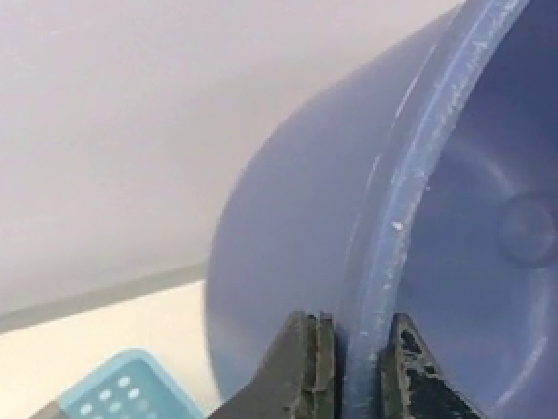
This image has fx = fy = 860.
how much farther the point at 179,311 is than the point at 346,240 = 568 millimetres.
the point at 179,311 → the point at 488,225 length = 407 millimetres.
nearer of the point at 65,282 and the point at 325,2 = The point at 325,2.
